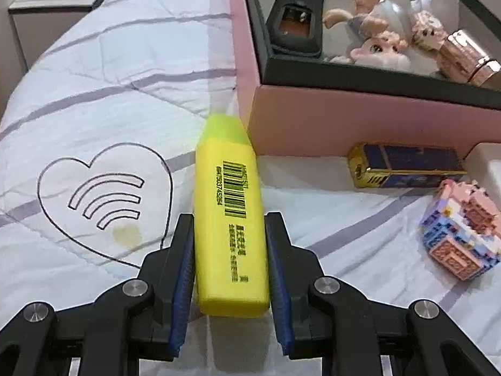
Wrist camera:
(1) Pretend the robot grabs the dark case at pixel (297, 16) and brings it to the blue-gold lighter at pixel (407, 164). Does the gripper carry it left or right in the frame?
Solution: right
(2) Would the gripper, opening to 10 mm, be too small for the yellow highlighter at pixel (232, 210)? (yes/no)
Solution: Yes.
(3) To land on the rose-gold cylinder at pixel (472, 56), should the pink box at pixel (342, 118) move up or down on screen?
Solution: up
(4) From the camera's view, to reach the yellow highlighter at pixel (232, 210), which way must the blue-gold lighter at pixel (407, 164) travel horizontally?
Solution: left
